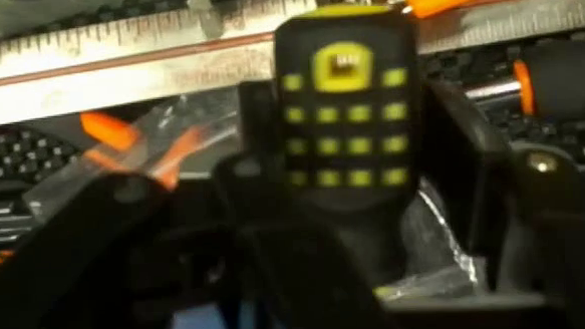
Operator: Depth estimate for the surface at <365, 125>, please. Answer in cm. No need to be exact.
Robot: approximately 16 cm
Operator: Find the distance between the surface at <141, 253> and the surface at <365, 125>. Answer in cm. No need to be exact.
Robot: approximately 7 cm
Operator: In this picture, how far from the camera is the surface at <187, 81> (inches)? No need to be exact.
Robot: approximately 9 in
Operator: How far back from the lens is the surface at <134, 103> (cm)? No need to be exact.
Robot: approximately 23 cm
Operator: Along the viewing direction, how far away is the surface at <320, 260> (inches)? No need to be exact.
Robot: approximately 4 in
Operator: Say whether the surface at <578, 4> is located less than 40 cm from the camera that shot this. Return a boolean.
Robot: true
